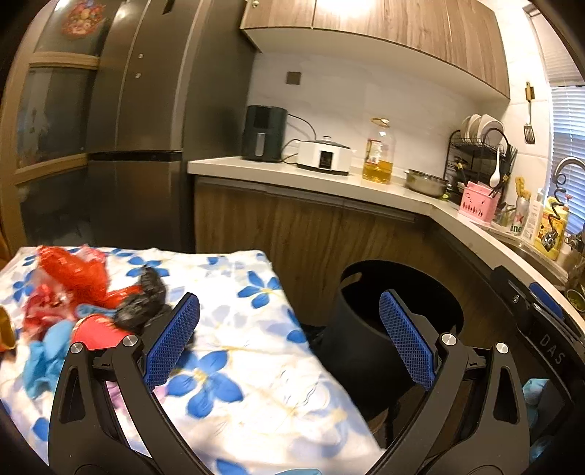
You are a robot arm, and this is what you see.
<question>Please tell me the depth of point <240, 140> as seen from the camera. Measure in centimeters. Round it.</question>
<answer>128 cm</answer>
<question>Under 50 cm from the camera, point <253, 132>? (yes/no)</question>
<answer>No</answer>
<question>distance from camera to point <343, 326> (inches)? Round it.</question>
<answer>11 in</answer>
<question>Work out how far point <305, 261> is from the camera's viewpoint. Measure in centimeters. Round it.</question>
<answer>90 cm</answer>
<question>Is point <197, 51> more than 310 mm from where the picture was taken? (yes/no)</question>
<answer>Yes</answer>
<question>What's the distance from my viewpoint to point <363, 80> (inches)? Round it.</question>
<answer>42 in</answer>
